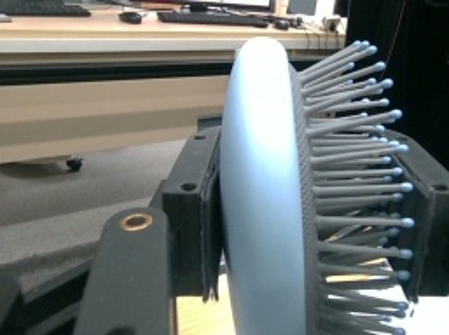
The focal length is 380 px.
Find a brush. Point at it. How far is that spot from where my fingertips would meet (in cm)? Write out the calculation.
Where the fingertips would meet: pixel (291, 160), depth ~ 11.4 cm
Brush: pixel (297, 295), depth ~ 7.3 cm
Forward = object depth - fingertip depth = 7.3 - 11.4 = -4.1 cm
Right of the fingertips ~ -0.2 cm
Down from the fingertips ~ 2.4 cm
Straight-line distance = sqrt(forward**2 + right**2 + down**2) = sqrt((-4.1)**2 + (-0.2)**2 + 2.4**2) = 4.8 cm
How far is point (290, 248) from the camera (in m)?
0.07
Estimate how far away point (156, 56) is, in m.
1.24
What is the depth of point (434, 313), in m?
0.43
